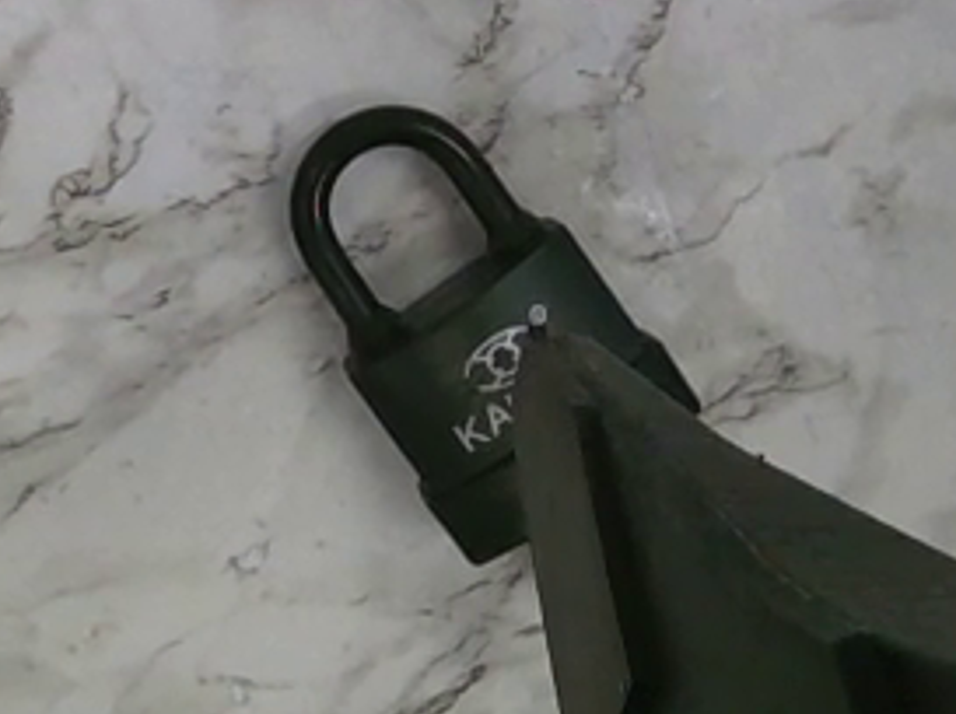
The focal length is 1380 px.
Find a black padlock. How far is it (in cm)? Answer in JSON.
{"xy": [463, 344], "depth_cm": 26.5}
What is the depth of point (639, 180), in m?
0.291
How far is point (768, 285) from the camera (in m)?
0.297
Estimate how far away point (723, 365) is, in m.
0.298
